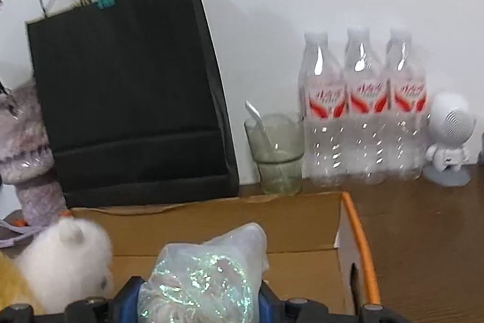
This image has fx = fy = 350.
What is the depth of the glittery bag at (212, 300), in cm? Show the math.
Physical size ≈ 4.1 cm
Endpoints: (138, 300), (258, 300)
Size in pixels = 258 − 138 = 120 px
Distance from the camera = focal length × physical size ÷ size in pixels = 350 × 4.1 ÷ 120 = 12.0 cm
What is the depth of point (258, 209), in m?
0.345
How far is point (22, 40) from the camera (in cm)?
50.8
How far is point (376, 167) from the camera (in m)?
0.459
